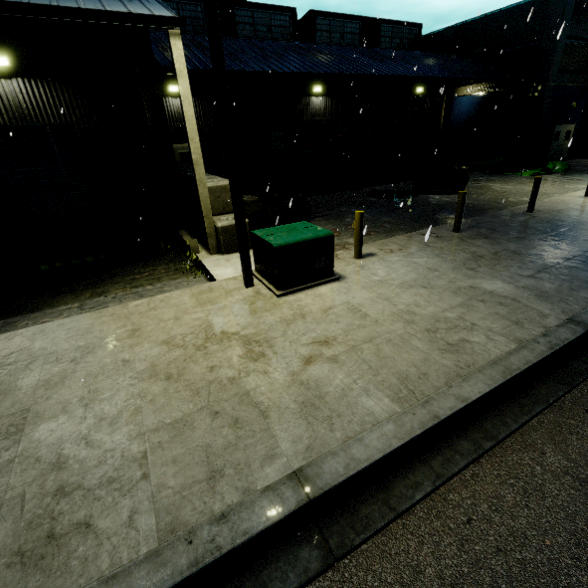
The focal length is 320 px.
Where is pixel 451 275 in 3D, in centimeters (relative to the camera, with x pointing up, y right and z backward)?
(42, 345, -688)

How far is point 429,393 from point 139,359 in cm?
415

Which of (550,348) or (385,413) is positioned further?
(550,348)

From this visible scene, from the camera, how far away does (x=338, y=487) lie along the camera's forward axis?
3.01 m

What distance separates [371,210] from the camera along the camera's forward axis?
43.8 feet

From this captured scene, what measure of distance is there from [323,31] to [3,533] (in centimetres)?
2962

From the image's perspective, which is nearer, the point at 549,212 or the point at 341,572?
the point at 341,572

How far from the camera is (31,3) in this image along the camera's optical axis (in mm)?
6068

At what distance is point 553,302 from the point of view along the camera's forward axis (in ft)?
18.3

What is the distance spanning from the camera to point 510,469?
327 cm

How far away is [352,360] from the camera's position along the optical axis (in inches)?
180

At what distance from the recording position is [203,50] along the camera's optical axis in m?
15.0

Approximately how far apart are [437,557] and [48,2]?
10758 mm

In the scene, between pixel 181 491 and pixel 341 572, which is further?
pixel 181 491

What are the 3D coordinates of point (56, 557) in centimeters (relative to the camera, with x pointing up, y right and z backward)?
(-212, -191, -265)

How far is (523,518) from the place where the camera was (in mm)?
2864

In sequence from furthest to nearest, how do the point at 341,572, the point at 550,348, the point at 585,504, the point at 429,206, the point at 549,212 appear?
the point at 429,206, the point at 549,212, the point at 550,348, the point at 585,504, the point at 341,572

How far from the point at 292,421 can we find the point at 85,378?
3096mm

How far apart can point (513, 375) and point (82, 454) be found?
5184 mm

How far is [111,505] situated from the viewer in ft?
9.81

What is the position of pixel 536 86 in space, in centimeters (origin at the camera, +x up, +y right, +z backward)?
(1410, 1647, -2093)

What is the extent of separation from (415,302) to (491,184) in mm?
15433

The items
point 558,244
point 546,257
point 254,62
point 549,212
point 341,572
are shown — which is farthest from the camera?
point 254,62
